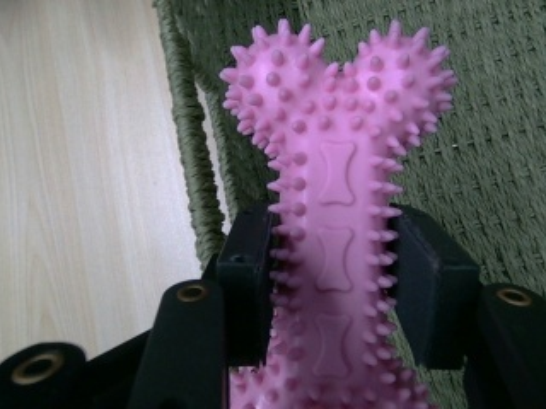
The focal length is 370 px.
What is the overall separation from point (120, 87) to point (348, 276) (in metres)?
0.271

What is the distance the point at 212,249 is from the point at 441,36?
21.4cm

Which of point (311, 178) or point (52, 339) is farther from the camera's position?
point (52, 339)

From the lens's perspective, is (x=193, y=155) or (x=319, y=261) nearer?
(x=319, y=261)

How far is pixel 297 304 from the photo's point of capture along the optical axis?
0.076 meters

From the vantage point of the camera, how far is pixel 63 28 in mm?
307

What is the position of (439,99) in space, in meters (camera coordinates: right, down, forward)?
(0.035, -0.022, 0.076)

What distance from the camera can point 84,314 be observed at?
0.874ft

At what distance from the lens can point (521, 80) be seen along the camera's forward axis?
224 millimetres

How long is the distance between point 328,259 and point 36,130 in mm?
304

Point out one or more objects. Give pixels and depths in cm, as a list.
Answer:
- bone toy (338, 171): 7.5 cm

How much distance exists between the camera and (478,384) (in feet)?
0.205

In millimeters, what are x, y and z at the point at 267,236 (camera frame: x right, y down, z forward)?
(-1, 7, 81)

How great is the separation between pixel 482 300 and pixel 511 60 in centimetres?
22.8

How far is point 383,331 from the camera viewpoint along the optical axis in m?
0.074

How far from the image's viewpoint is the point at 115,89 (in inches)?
11.36

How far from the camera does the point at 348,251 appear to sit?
0.246 feet

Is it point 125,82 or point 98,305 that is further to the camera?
point 125,82
